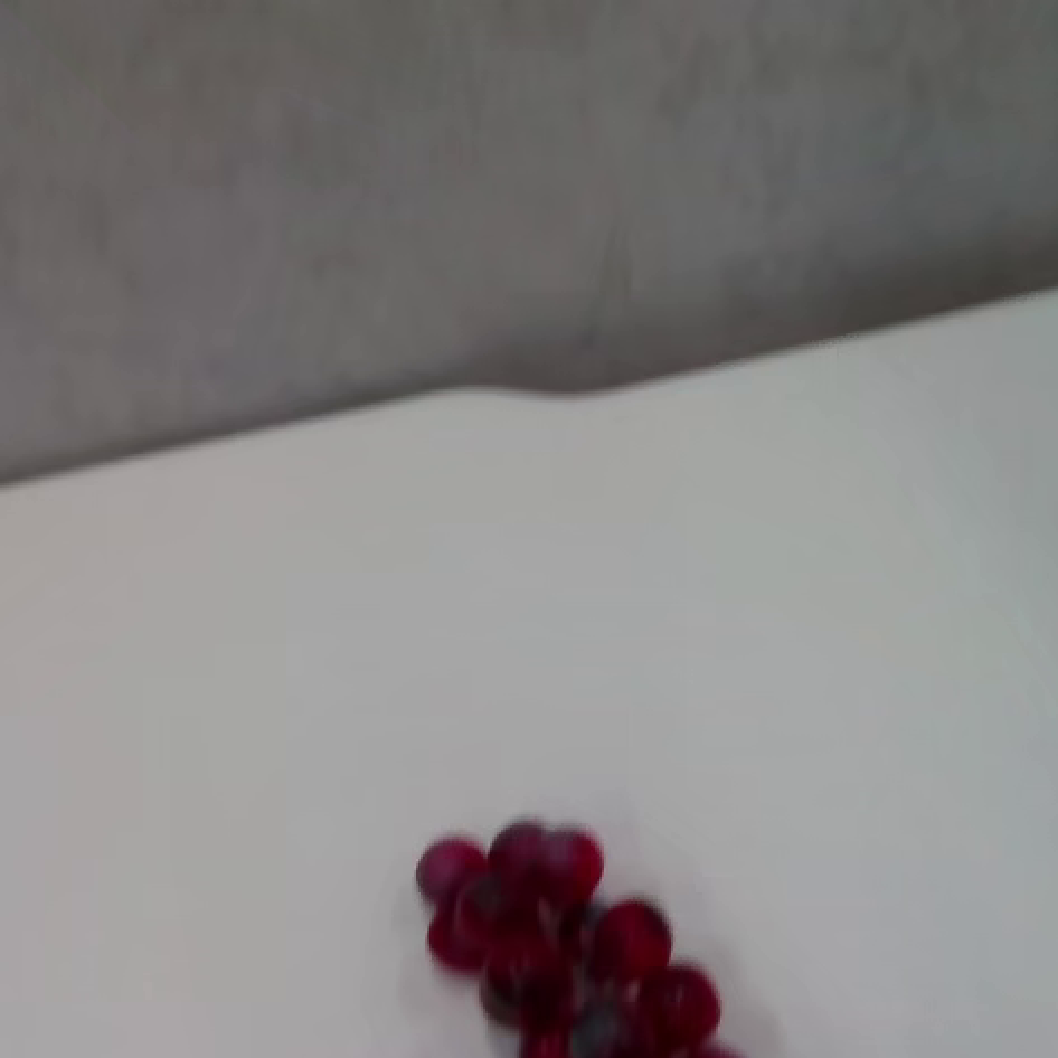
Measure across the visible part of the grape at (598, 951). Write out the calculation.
Real span ~ 4.2 cm
Edges: (501, 1028), (656, 906)
Span in the image = sqrt((656 - 501)**2 + (1028 - 906)**2) = 197 px
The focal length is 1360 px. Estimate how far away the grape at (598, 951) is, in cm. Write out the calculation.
Depth = focal length * real span / span in the image = 1360 * 4.2 / 197 = 29.0 cm
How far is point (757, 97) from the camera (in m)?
0.45
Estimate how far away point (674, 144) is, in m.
0.46
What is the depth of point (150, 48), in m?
0.39
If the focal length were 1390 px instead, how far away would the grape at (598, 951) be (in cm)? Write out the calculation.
Depth = focal length * real span / span in the image = 1390 * 4.2 / 197 = 29.6 cm
